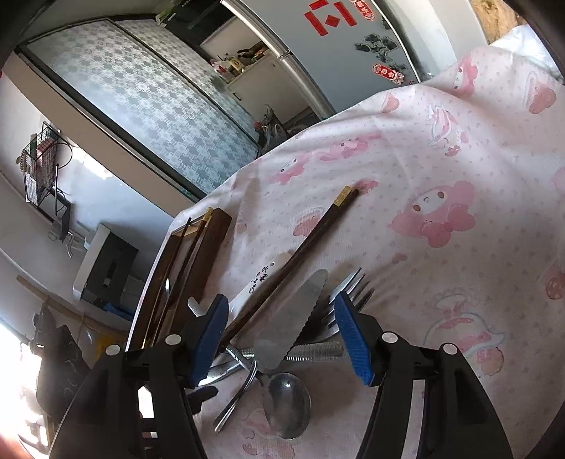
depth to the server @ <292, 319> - 14.4 centimeters.
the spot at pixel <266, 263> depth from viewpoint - 21.4 centimeters.
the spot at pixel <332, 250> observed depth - 17.2 centimeters.
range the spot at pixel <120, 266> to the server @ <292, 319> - 109.5 centimeters.
